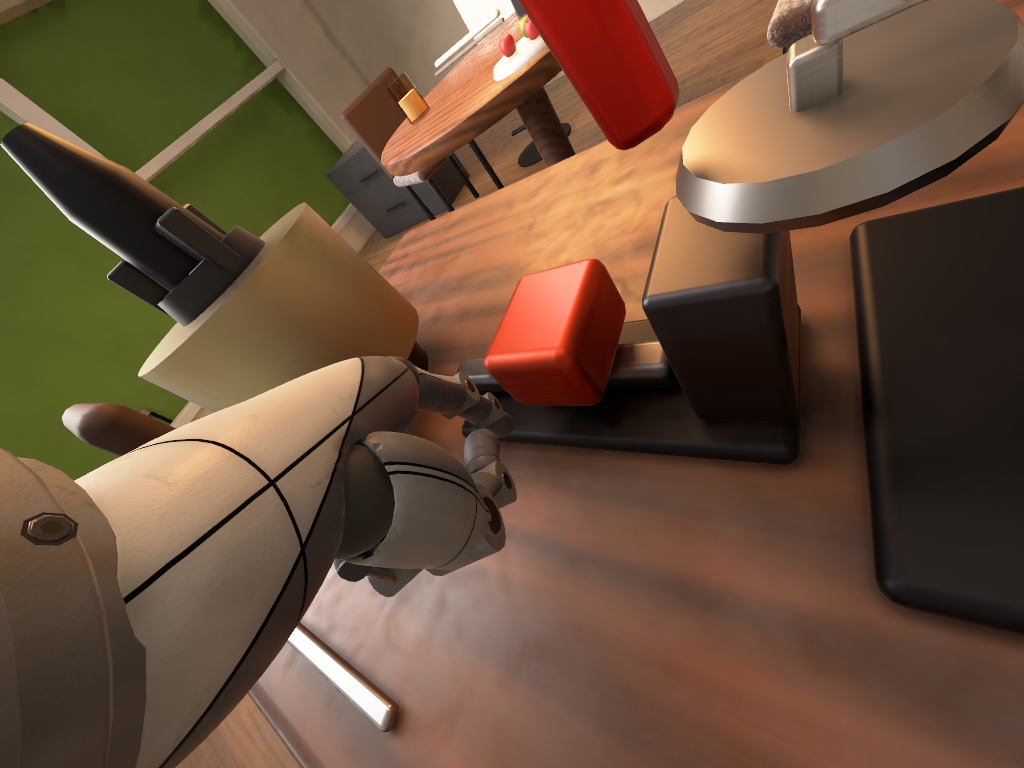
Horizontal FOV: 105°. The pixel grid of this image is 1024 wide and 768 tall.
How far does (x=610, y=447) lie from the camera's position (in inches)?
8.21

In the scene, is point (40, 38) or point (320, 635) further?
point (40, 38)

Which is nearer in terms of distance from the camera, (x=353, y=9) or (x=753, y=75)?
(x=753, y=75)

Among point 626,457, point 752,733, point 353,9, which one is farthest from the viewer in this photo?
point 353,9

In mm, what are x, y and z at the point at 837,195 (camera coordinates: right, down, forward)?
(69, -40, 82)

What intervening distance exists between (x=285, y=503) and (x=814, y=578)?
0.174m

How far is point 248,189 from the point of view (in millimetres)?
3662

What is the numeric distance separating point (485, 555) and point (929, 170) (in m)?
0.137

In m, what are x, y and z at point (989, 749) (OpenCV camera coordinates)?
(0.127, 0.097, 0.104)

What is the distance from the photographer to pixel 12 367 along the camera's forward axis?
257.6cm

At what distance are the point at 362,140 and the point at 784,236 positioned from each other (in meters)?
3.004

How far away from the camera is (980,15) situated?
0.081 m

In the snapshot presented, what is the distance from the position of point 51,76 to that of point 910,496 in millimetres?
4804

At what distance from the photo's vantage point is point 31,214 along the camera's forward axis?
2657 millimetres

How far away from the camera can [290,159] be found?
395.8cm

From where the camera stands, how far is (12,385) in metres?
2.574

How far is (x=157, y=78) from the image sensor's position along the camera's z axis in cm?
318.3

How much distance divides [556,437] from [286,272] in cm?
20.4

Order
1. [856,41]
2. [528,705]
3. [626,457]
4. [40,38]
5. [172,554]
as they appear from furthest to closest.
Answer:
[40,38]
[626,457]
[528,705]
[856,41]
[172,554]

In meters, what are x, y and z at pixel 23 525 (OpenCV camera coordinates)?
(-0.048, 0.014, 0.038)

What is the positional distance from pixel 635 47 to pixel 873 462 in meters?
0.157

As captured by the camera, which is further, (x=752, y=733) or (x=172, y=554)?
(x=752, y=733)

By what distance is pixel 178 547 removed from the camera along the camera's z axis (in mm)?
48
